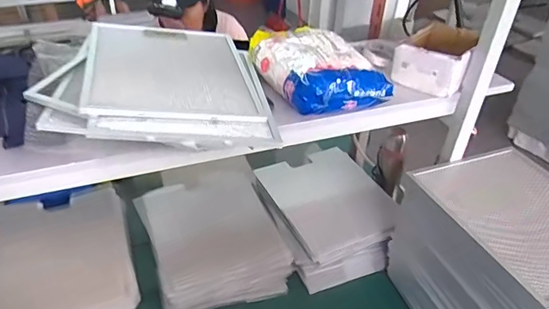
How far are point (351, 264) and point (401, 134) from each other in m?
0.360

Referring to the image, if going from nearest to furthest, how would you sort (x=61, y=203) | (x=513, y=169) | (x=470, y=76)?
1. (x=470, y=76)
2. (x=513, y=169)
3. (x=61, y=203)

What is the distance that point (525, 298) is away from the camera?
67.0cm

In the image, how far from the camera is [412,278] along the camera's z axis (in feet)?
3.102

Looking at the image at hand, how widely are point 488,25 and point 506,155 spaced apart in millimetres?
297

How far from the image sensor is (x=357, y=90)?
2.437 ft

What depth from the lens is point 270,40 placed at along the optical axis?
843 millimetres

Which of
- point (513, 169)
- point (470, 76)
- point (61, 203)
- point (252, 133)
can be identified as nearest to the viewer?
point (252, 133)

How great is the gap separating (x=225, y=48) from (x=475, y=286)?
2.089 feet

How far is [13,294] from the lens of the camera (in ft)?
2.891

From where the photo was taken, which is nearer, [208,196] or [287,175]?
[208,196]

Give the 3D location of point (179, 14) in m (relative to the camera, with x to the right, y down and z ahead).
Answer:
(-0.276, -0.404, 1.259)

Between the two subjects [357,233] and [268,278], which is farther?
[357,233]

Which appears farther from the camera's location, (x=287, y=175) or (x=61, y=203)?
(x=287, y=175)

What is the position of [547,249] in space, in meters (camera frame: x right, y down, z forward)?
(0.562, 0.196, 0.924)

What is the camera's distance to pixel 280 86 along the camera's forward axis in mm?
766

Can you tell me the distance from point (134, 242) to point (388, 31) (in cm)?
81.0

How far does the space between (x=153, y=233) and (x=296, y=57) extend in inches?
21.56

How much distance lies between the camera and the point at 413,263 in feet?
3.055

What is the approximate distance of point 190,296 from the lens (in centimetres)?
92.5

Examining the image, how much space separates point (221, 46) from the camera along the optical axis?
2.892 feet

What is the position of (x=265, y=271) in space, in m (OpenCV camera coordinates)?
(-0.021, 0.270, 1.004)

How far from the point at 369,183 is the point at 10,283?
2.856 feet
